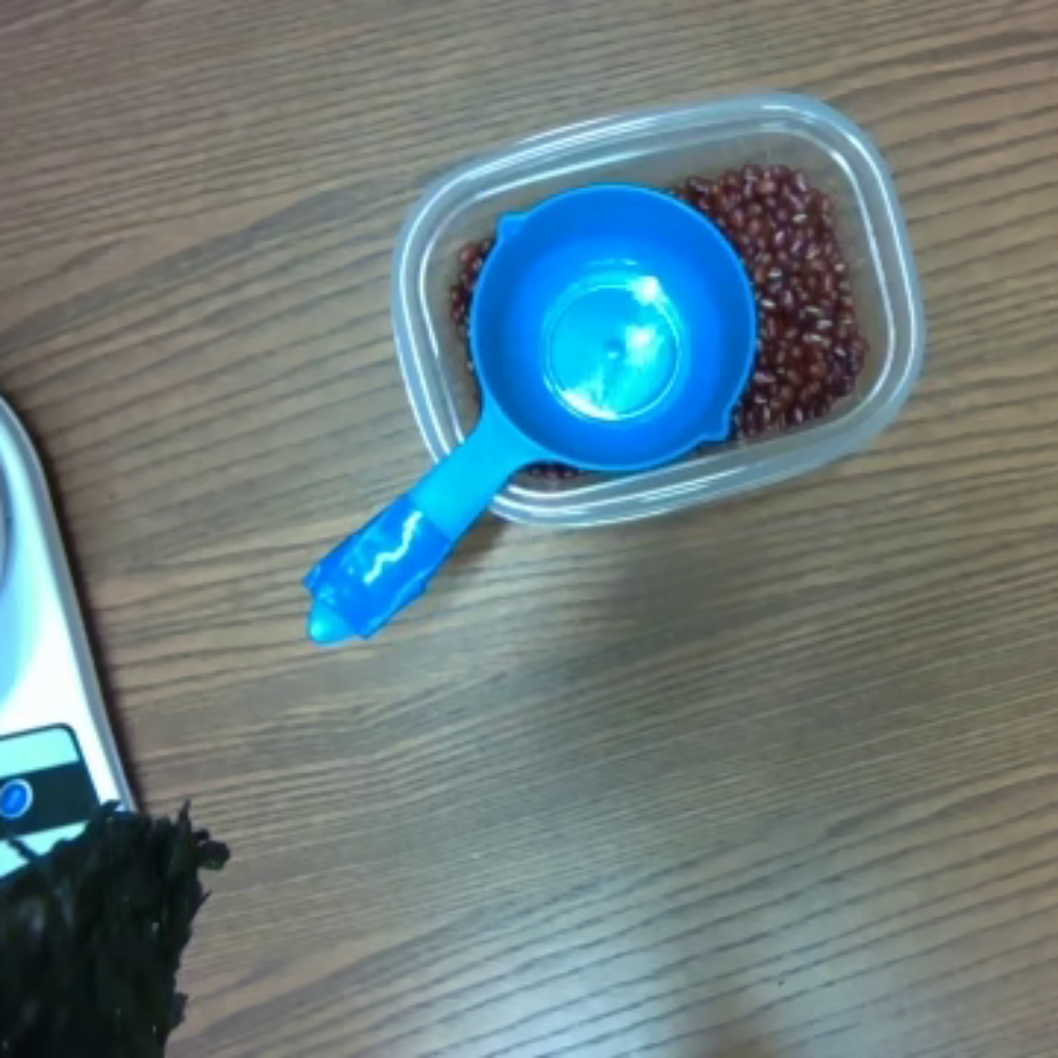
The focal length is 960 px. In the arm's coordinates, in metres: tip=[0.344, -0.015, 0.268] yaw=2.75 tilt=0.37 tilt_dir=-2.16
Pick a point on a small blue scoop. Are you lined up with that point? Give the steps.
Small blue scoop: pixel (609, 310)
Where the gripper would land: (613, 570)
Gap right in the image ≈ -0.002 m
Gap up in the image ≈ 0.092 m
Image right, in the arm's axes = (cos(yaw), sin(yaw)) = (cos(2.75), sin(2.75)) = (-0.924, 0.382)
Image up, in the arm's axes = (-sin(yaw), cos(yaw)) = (-0.382, -0.924)
Move = gap right × image right + gap up × image up = -0.002 × (-0.924, 0.382) + 0.092 × (-0.382, -0.924) = (-0.033, -0.086) m
Target = tip + move = (0.344, -0.015) + (-0.033, -0.086) = (0.311, -0.101) m
Distance to move = √((-0.033)² + (-0.086)²) = 0.092 m
Lined up (within 0.02 m)? 0.092 ≥ 0.02, so no
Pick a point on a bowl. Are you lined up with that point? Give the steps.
Bowl: pixel (662, 145)
Where the gripper would land: (613, 570)
Gap right in the image ≈ 0.013 m
Gap up in the image ≈ 0.141 m
Image right, in the arm's axes = (cos(yaw), sin(yaw)) = (cos(2.75), sin(2.75)) = (-0.924, 0.382)
Image up, in the arm's axes = (-sin(yaw), cos(yaw)) = (-0.382, -0.924)
Move = gap right × image right + gap up × image up = 0.013 × (-0.924, 0.382) + 0.141 × (-0.382, -0.924) = (-0.066, -0.125) m
Target = tip + move = (0.344, -0.015) + (-0.066, -0.125) = (0.278, -0.140) m
Distance to move = √((-0.066)² + (-0.125)²) = 0.141 m
Lined up (within 0.02 m)? 0.141 ≥ 0.02, so no
